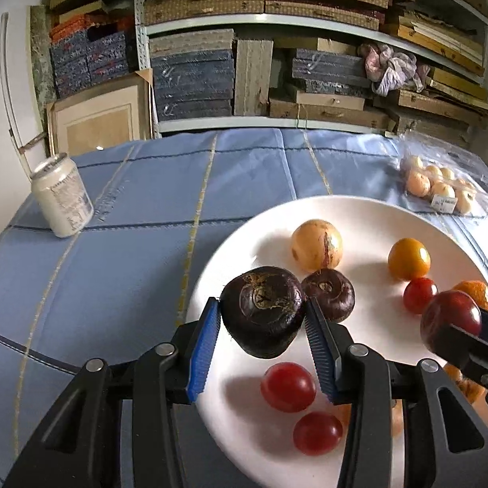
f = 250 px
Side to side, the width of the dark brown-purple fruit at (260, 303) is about 4 centimetres.
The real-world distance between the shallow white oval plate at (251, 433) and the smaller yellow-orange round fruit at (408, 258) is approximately 17 centimetres.
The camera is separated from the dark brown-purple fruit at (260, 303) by 11 centimetres.
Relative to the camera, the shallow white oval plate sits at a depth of 11 centimetres.
